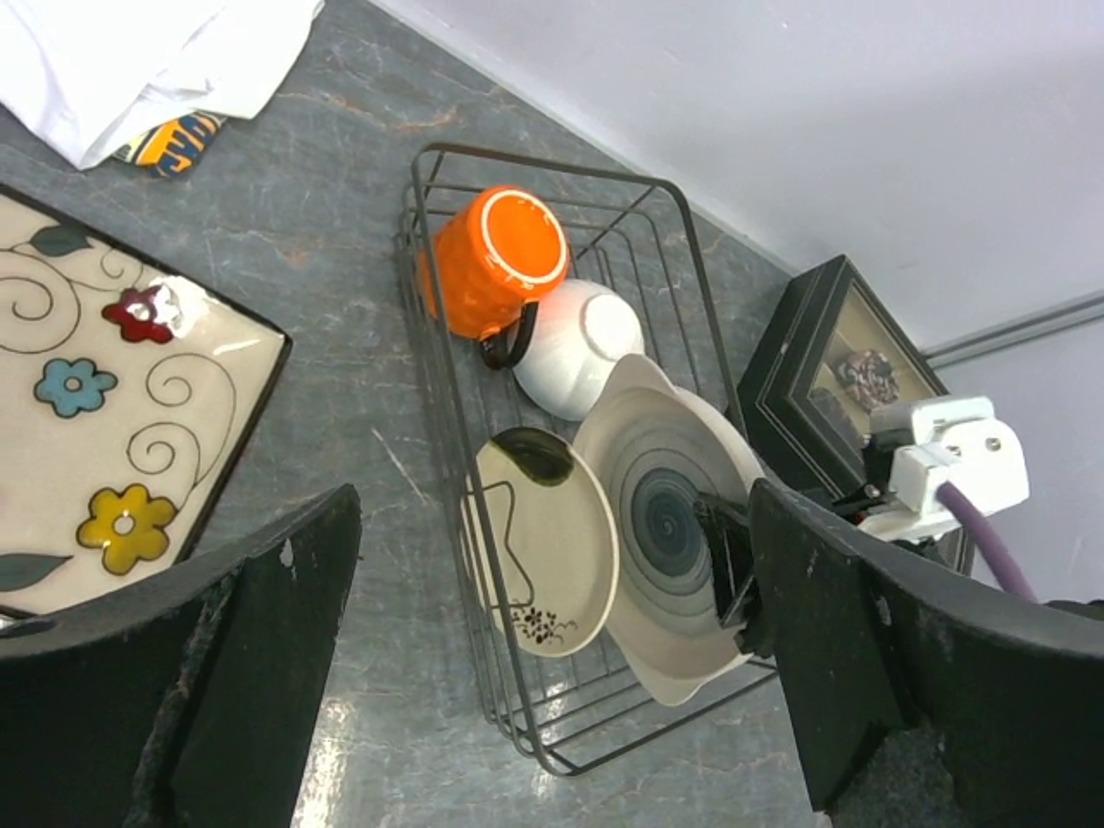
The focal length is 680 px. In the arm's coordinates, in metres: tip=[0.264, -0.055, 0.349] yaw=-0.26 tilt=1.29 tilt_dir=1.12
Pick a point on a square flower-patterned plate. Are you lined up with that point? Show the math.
Square flower-patterned plate: at (140, 378)
Going straight down, the gripper lands at: (256, 606)
Gap right in the picture ≈ -0.086 m
Gap up in the picture ≈ 0.127 m
Picture right, in the arm's axes = (cos(yaw), sin(yaw)) = (cos(-0.26), sin(-0.26)) = (0.966, -0.257)
Picture up, in the arm's axes = (-sin(yaw), cos(yaw)) = (0.257, 0.966)
Move = gap right × picture right + gap up × picture up = -0.086 × (0.966, -0.257) + 0.127 × (0.257, 0.966) = (-0.050, 0.145) m
Goal = tip + move = (0.264, -0.055) + (-0.050, 0.145) = (0.214, 0.090) m
Distance to move = √((-0.050)² + 0.145²) = 0.153 m
Lined up (within 0.02 m)? 0.153 ≥ 0.02, so no
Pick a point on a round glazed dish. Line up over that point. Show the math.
Round glazed dish: at (658, 447)
Going straight down, the gripper lands at: (256, 606)
Gap right in the picture ≈ 0.193 m
Gap up in the picture ≈ 0.093 m
Picture right, in the arm's axes = (cos(yaw), sin(yaw)) = (cos(-0.26), sin(-0.26)) = (0.966, -0.257)
Picture up, in the arm's axes = (-sin(yaw), cos(yaw)) = (0.257, 0.966)
Move = gap right × picture right + gap up × picture up = 0.193 × (0.966, -0.257) + 0.093 × (0.257, 0.966) = (0.210, 0.040) m
Goal = tip + move = (0.264, -0.055) + (0.210, 0.040) = (0.474, -0.015) m
Distance to move = √(0.210² + 0.040²) = 0.214 m
Lined up before the move (within 0.02 m)? 0.214 ≥ 0.02, so no
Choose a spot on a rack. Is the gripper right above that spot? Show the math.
Rack: at (577, 711)
Going straight down, the gripper lands at: (256, 606)
Gap right in the picture ≈ 0.243 m
Gap up in the picture ≈ -0.069 m
Picture right, in the arm's axes = (cos(yaw), sin(yaw)) = (cos(-0.26), sin(-0.26)) = (0.966, -0.257)
Picture up, in the arm's axes = (-sin(yaw), cos(yaw)) = (0.257, 0.966)
Move = gap right × picture right + gap up × picture up = 0.243 × (0.966, -0.257) + (-0.069) × (0.257, 0.966) = (0.217, -0.129) m
Goal = tip + move = (0.264, -0.055) + (0.217, -0.129) = (0.481, -0.184) m
Distance to move = √(0.217² + (-0.129)²) = 0.252 m
Lined up (within 0.02 m)? 0.252 ≥ 0.02, so no
